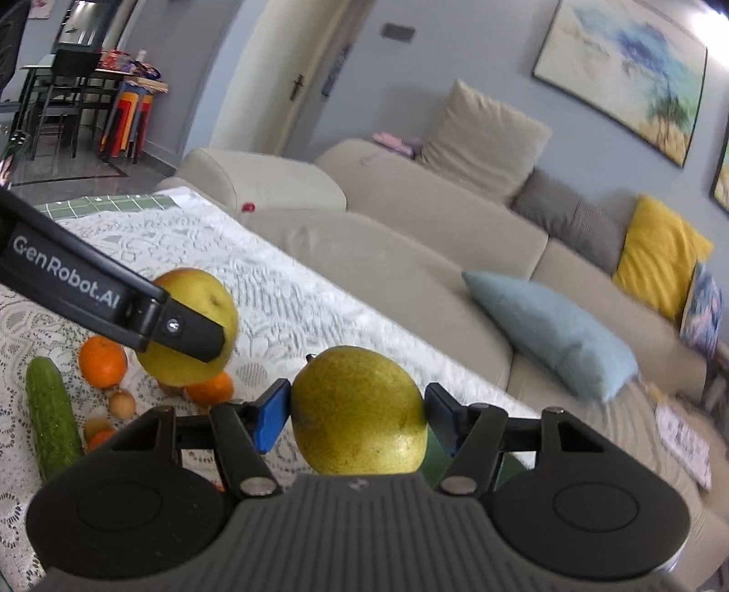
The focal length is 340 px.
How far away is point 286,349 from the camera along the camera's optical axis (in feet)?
1.279

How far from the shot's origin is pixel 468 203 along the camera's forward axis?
3.915ft

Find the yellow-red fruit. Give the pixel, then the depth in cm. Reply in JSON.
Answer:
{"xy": [192, 296], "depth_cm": 14.5}

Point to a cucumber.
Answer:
(53, 410)

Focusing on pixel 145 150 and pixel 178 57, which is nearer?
pixel 178 57

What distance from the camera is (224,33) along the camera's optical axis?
162.7 cm

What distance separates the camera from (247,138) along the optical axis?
2481 millimetres

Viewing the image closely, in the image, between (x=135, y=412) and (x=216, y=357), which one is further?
(x=135, y=412)

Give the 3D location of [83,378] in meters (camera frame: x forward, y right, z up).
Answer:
(0.221, -0.241, -0.062)

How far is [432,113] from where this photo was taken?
51.98 inches

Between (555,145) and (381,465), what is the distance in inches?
58.22

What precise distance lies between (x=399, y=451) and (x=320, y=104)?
120.74 inches

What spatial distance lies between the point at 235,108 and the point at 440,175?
6.074ft

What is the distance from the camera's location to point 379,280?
2.285 feet

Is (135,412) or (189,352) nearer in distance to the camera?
(189,352)

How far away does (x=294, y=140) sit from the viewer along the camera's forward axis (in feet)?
9.163

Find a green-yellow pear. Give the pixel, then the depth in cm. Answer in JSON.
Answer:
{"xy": [358, 410], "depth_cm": 11.8}

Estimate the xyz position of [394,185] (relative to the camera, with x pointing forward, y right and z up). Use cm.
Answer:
(126.4, 13.5, 47.2)

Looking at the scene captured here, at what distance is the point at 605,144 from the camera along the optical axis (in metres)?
1.019

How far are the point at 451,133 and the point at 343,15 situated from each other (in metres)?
2.269
